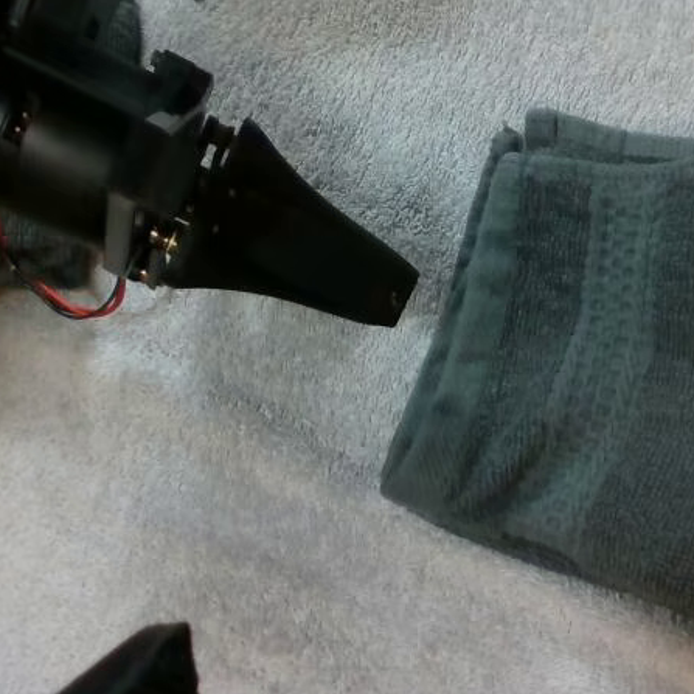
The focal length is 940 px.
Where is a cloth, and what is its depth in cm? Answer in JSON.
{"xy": [617, 423], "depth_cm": 31.9}
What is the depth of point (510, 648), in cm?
32.8
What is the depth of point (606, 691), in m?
0.31
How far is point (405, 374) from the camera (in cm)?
36.6
